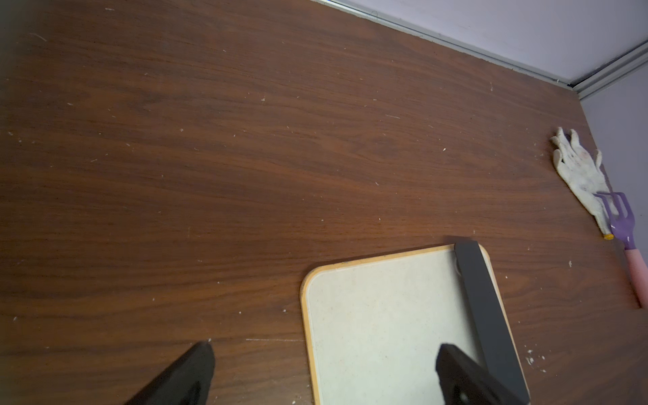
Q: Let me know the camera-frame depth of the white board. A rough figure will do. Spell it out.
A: twenty-three centimetres
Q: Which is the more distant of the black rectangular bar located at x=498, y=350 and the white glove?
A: the white glove
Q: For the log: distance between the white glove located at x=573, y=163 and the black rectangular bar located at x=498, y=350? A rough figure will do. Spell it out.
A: thirty-eight centimetres
